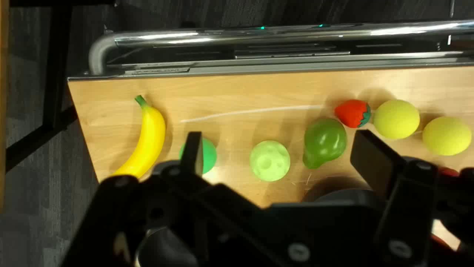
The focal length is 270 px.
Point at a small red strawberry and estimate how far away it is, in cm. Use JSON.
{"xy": [350, 112], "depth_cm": 40.2}
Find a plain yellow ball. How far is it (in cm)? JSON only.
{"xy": [396, 119], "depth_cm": 38.0}
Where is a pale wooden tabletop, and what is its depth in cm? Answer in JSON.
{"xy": [237, 93], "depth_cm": 41.2}
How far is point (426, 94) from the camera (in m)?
0.405
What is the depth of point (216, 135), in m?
0.438
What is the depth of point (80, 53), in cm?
115.2
